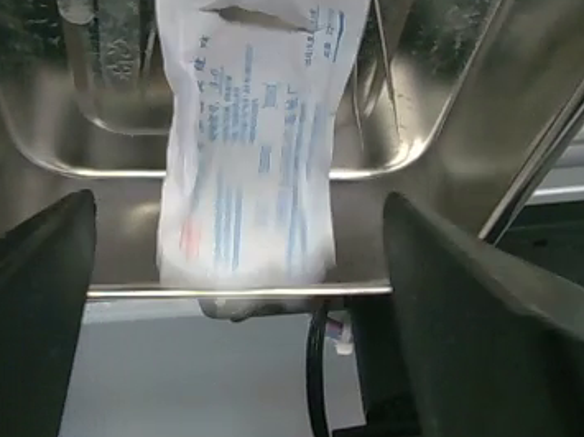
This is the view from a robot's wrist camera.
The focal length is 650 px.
Operator: how far ahead of the gripper tips is the white packet @ <255, 79> along its axis
[A] 1.3 in
[B] 0.8 in
[C] 0.5 in
[D] 0.3 in
Robot: [A]
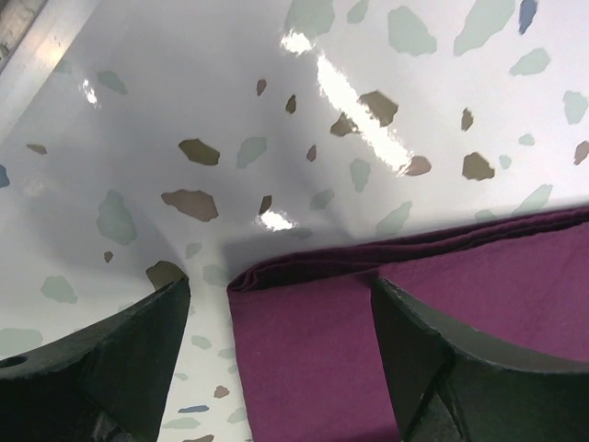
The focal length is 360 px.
Operator: how far ahead of the gripper tips is the cloth @ <510, 276> along its axis
[A] 3.8 in
[B] 1.8 in
[C] 0.4 in
[D] 0.9 in
Robot: [D]
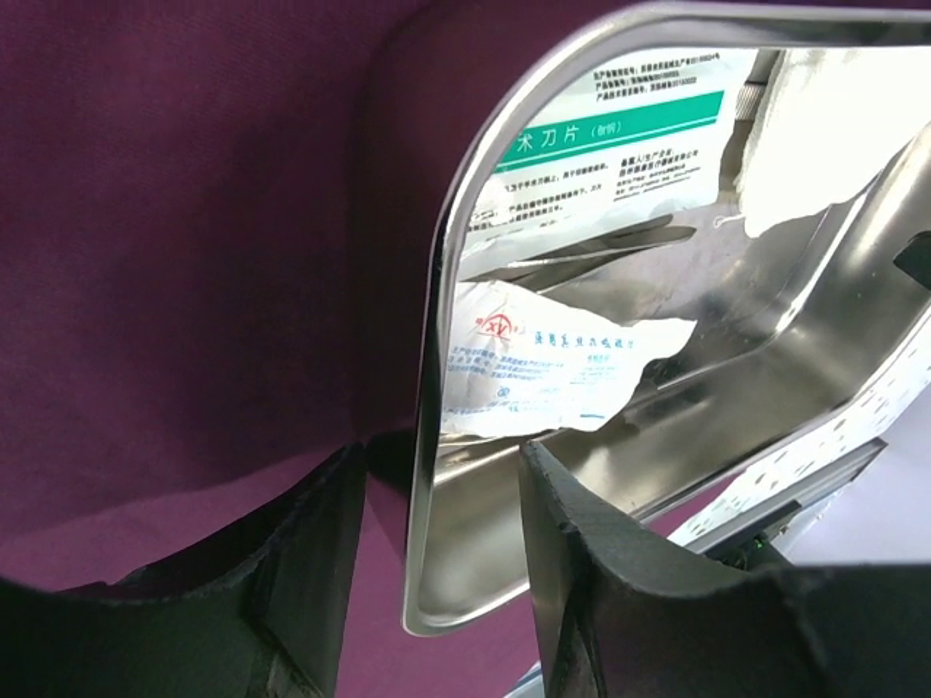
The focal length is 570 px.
Operator: how far ahead of the gripper tips is the white packet @ <534, 364> along its axis
[A] 1.0 in
[B] 0.6 in
Robot: [B]
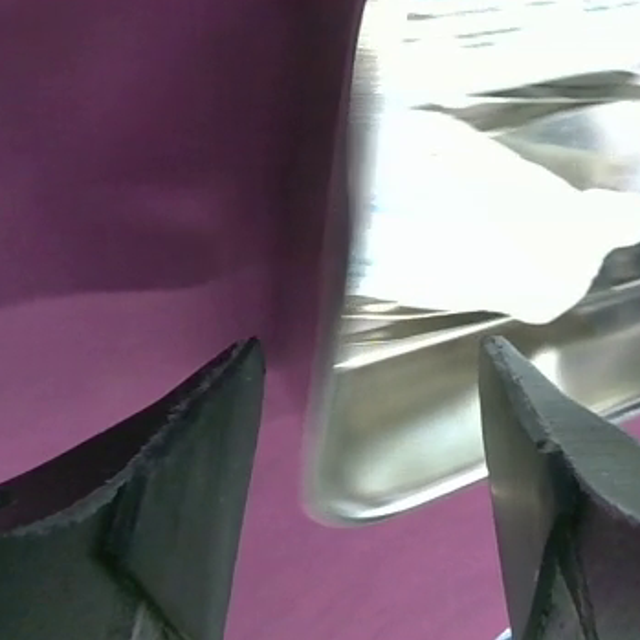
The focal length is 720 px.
Operator: how far ahead of the gripper tips is the maroon cloth @ <76, 98> along its axis
[A] 0.8 in
[B] 2.4 in
[C] 1.4 in
Robot: [A]
